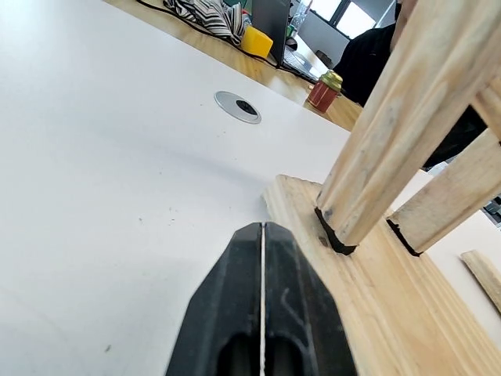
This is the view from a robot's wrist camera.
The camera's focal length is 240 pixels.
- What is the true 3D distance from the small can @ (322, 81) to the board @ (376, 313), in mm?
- 496 mm
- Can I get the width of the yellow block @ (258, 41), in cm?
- 6.5 cm
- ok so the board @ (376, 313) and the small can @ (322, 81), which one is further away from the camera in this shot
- the small can
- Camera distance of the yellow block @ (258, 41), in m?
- 0.529 m
